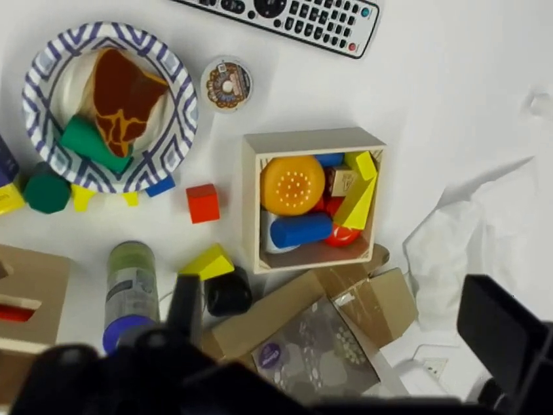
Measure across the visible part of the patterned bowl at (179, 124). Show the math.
Actual size: about 14.9 cm
Edge pixels: (24, 115), (196, 99)
Size in pixels = sqrt((196 - 24)^2 + (115 - 99)^2) = 173 px
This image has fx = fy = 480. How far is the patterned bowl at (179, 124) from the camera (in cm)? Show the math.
Depth = focal length * actual size / size in pixels = 480 * 14.9 / 173 = 41.3 cm
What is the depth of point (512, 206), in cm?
61.8
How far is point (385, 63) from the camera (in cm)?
49.4
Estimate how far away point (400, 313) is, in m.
0.634
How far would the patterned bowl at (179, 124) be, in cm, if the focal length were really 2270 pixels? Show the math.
Depth = focal length * actual size / size in pixels = 2270 * 14.9 / 173 = 195.5 cm
